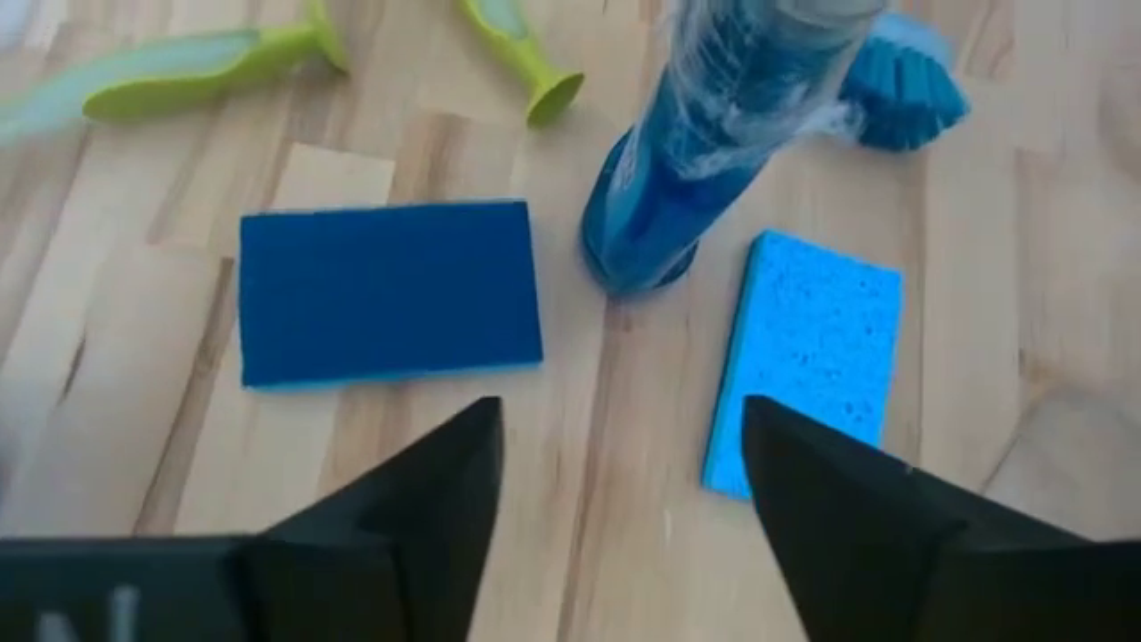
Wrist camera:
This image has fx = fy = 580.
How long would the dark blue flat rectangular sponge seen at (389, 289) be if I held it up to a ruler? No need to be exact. 10 cm
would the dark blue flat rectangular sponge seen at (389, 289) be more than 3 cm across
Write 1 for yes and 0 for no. 1
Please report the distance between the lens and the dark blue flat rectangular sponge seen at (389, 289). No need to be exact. 21 cm
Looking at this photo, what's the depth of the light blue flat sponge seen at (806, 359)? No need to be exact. 22 cm
